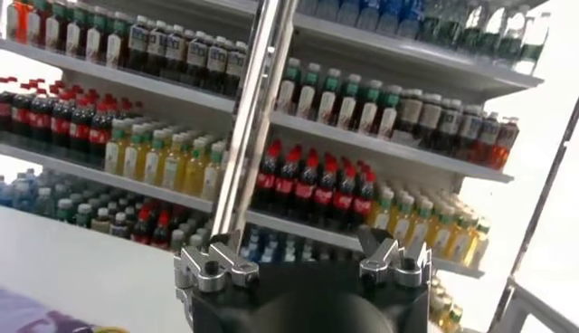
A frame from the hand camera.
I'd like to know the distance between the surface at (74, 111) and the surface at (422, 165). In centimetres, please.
141.2
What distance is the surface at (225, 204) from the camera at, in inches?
36.9
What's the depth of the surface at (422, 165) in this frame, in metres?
1.376
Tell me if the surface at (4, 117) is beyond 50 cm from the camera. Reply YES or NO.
YES.
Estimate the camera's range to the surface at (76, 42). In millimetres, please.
1041
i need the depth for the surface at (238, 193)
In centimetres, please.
96.3
